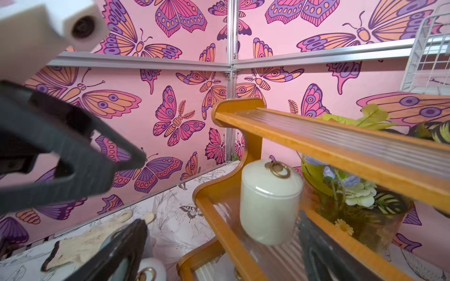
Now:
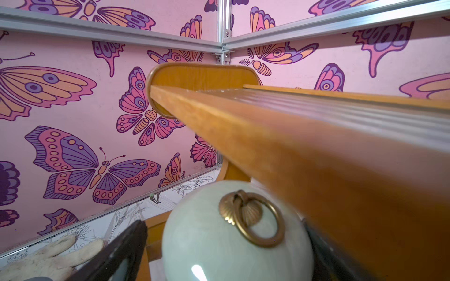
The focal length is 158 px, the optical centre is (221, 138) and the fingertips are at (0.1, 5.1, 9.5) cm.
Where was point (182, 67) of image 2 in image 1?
[230, 102]
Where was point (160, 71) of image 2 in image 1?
[220, 105]
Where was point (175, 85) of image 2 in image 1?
[225, 111]
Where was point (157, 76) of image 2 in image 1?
[218, 108]
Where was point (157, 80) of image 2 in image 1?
[218, 109]
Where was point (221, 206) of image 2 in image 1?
[265, 166]
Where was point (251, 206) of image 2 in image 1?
[277, 166]
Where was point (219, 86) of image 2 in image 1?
[244, 109]
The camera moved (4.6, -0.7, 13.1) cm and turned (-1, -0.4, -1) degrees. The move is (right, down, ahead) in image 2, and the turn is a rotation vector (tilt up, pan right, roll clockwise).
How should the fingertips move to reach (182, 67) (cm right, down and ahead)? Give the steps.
Same point in image 1: (230, 102)
Lens distortion: small
Without the rotation = (230, 102) rotated by (1, 0.4, 1) degrees = (232, 99)
Parallax in x = 232 - 182 = 50 px
Pixels from centre = 232 - 221 = 11 px
Depth = (focal length · move right - pixels from centre · move ahead) / parallax = (158 · 4.6 - 11 · 13.1) / 50 = (726.8 - 144.1) / 50 = 582.7 / 50 = 11.7 cm
Right of the camera ≈ -2.8 cm
Down from the camera ≈ -4.9 cm
From the fingertips = (right, down, depth) - fingertips = (-2.8, -4.9, 11.7) - (0.1, 5.1, 9.5) = (-2.9, -10.0, 2.2) cm
Between the fingers? no
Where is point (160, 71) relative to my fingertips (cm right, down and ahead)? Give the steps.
Same point in image 1: (220, 105)
Lens distortion: small
Without the rotation = (220, 105) rotated by (1, 0.4, 1) degrees = (222, 102)
Parallax in x = 222 - 160 = 62 px
Pixels from centre = 222 - 221 = 1 px
Depth = (focal length · move right - pixels from centre · move ahead) / parallax = (158 · 4.6 - 1 · 13.1) / 62 = (726.8 - 13.1) / 62 = 713.7 / 62 = 11.5 cm
Right of the camera ≈ -4.4 cm
Down from the camera ≈ -4.5 cm
From the fingertips = (right, down, depth) - fingertips = (-4.4, -4.5, 11.5) - (0.1, 5.1, 9.5) = (-4.5, -9.6, 2.0) cm
Between the fingers? no
